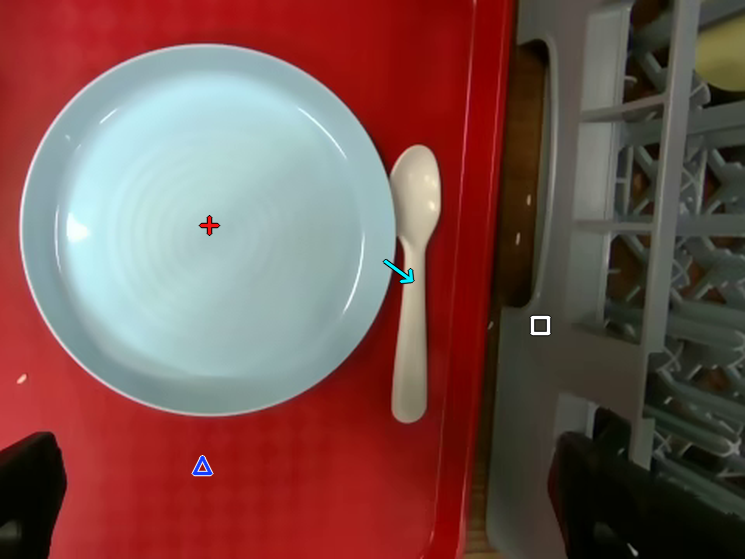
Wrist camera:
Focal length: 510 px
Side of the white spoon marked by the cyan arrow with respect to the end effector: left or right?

Right.

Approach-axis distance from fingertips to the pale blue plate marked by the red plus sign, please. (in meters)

0.183 m.

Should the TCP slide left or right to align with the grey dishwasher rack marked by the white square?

Right.

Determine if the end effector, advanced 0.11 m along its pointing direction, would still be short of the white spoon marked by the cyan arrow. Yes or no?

Yes.

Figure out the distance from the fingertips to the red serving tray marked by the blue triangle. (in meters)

0.213 m.

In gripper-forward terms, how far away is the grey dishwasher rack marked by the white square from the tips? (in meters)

0.167 m.

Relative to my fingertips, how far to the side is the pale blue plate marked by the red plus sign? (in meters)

Left: 0.054 m.

